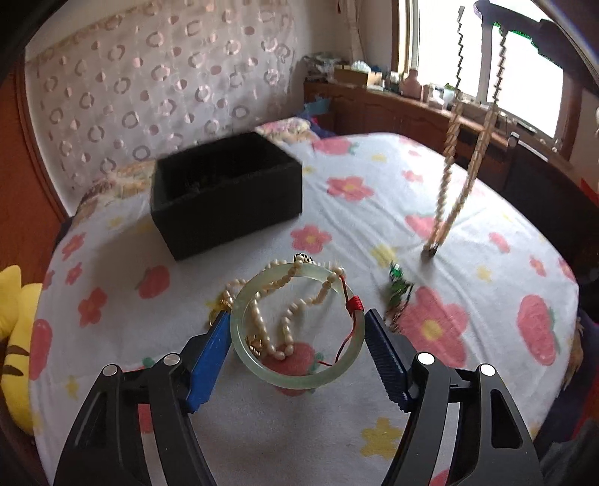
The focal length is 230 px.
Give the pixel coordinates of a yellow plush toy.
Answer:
(15, 344)

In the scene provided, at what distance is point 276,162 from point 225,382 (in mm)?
199

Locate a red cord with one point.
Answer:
(354, 310)

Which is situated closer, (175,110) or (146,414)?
(146,414)

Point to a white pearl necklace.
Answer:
(288, 322)

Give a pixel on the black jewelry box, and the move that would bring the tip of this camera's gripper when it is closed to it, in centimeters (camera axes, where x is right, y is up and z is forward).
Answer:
(228,194), offset (-5.3, 8.1, 3.6)

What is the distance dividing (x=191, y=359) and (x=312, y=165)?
28.5 cm

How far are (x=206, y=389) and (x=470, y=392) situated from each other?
93 millimetres

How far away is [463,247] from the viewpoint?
0.620 feet

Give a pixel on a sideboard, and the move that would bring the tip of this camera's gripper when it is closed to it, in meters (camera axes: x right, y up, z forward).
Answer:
(412,115), offset (0.695, 0.889, 0.972)

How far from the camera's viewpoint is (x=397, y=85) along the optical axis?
51.72 inches

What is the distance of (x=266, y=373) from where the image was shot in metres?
0.100

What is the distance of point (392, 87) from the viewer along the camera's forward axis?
52.72 inches

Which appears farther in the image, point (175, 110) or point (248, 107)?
point (248, 107)

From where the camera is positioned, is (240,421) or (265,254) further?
(265,254)

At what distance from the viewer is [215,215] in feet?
0.568

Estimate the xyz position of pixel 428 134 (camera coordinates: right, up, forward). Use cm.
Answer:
(77.0, 71.5, 107.5)

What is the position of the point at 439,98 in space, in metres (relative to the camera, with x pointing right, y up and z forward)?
(0.897, 0.999, 1.011)

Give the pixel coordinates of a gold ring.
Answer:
(221, 303)

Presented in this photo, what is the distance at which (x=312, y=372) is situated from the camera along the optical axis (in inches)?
4.85

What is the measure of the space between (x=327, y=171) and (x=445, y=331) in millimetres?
234

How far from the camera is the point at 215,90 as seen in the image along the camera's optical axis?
1.456m

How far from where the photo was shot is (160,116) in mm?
1353
